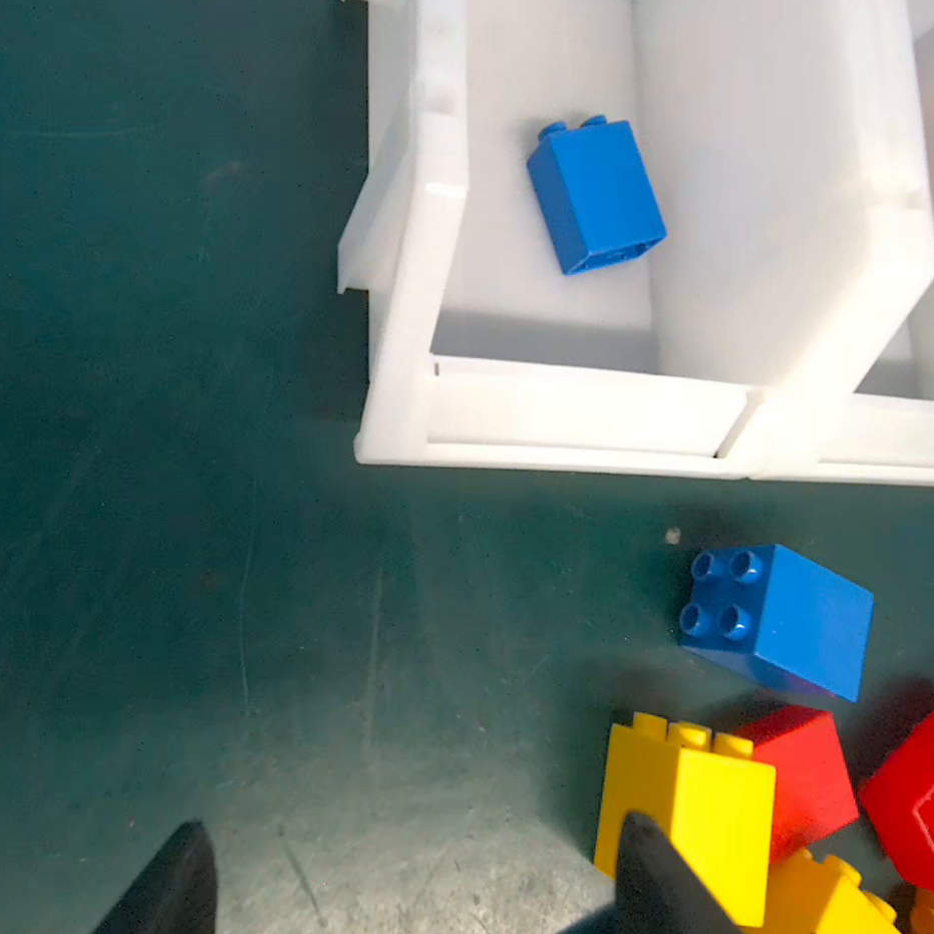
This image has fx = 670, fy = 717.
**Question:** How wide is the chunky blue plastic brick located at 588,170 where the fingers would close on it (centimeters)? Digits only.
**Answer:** 3.5

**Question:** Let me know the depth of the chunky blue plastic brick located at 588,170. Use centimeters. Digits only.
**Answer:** 21.0

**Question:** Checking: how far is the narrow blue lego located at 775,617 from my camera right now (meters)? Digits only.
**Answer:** 0.192

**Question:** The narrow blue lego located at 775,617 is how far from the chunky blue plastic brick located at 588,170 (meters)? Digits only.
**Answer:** 0.136

